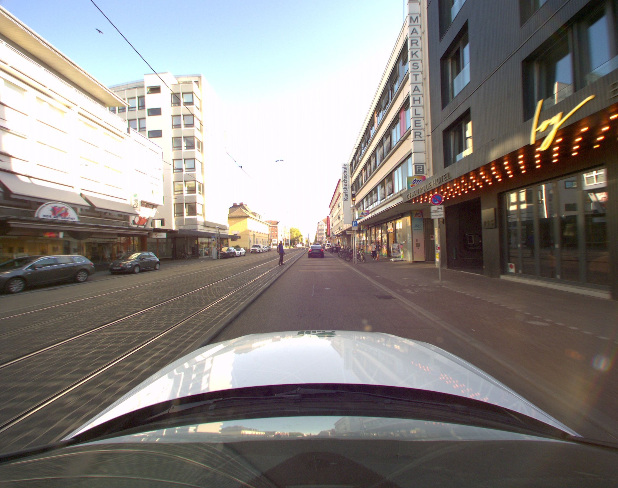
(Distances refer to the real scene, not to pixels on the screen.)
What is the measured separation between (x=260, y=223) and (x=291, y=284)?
213 ft

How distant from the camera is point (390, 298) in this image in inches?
262

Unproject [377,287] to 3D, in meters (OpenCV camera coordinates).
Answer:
(2.32, 1.59, 8.35)

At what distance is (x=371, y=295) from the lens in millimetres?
6950

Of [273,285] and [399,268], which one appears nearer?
[273,285]

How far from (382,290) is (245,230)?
5408 cm

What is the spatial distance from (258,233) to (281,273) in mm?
59125

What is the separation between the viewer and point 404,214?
16.1 metres

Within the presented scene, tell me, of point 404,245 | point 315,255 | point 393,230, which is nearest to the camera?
point 404,245

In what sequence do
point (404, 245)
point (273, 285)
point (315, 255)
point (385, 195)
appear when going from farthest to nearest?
point (315, 255) > point (385, 195) > point (404, 245) > point (273, 285)

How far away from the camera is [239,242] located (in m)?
57.7

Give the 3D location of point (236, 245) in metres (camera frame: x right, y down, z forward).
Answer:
(-19.30, 0.73, 57.75)

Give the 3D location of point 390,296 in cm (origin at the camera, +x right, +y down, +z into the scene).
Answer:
(229, 159, 689)

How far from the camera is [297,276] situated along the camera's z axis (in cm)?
1145

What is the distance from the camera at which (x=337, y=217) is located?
6486 cm

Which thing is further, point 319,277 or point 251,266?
point 251,266

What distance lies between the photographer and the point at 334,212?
71.0m

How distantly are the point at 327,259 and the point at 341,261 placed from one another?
2562 millimetres

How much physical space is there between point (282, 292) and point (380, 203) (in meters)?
16.6

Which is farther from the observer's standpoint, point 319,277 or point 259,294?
point 319,277

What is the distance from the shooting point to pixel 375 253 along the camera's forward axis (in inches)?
770

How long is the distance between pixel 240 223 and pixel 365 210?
38.2m

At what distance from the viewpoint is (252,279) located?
10.4 m
